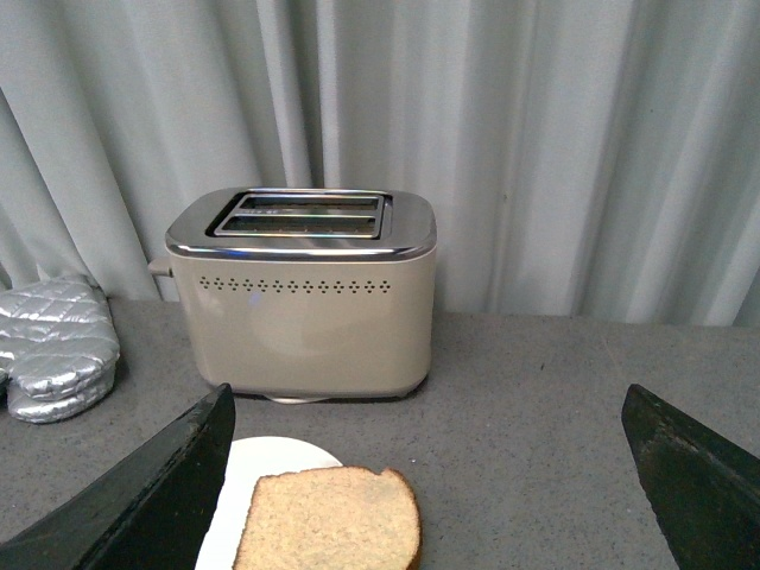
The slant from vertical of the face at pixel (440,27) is 4°.
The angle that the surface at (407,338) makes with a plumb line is 2°.
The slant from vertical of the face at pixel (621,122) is 1°.
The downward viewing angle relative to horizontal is 30°.
